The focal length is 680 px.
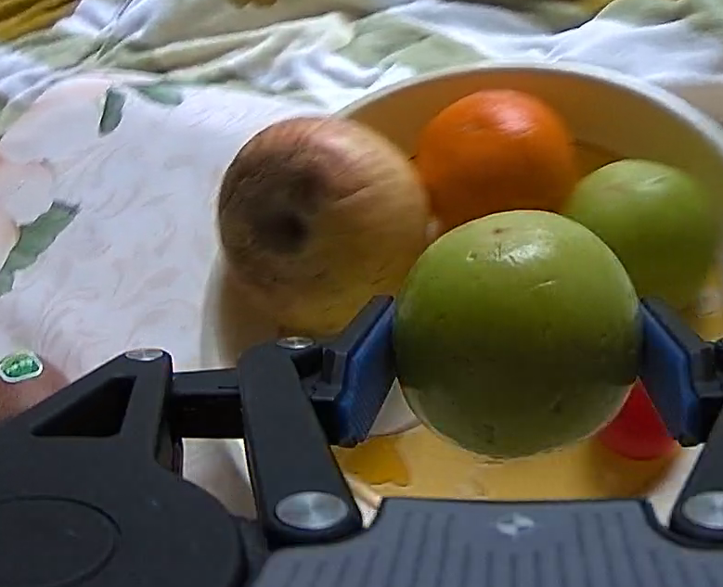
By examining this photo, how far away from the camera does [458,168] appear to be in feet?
0.744

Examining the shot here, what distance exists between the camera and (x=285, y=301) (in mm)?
217

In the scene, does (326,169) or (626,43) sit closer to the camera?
(326,169)

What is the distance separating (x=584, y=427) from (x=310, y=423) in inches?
2.39

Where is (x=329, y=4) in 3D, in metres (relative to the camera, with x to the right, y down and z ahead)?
(-0.038, -0.283, 0.645)

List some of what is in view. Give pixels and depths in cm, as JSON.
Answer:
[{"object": "smaller smooth green fruit", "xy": [648, 217], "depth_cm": 19.4}, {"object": "small red tomato", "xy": [639, 430], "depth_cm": 18.8}]

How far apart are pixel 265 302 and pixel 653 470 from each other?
131mm

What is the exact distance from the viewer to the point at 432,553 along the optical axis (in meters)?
0.058

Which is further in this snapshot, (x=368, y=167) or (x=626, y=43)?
(x=626, y=43)

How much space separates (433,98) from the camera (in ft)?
0.880

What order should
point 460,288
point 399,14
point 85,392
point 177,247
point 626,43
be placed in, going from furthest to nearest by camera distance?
point 399,14 > point 626,43 > point 177,247 > point 460,288 > point 85,392

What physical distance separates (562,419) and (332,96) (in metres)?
0.506

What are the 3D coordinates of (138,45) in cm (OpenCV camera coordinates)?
(-25.3, -25.3, 69.6)

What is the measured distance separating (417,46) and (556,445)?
1.732ft

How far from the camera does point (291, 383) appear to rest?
9.5cm

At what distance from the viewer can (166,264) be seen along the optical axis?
0.989 ft

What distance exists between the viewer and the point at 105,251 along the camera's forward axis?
31.6cm

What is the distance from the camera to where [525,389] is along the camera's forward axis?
0.116 metres
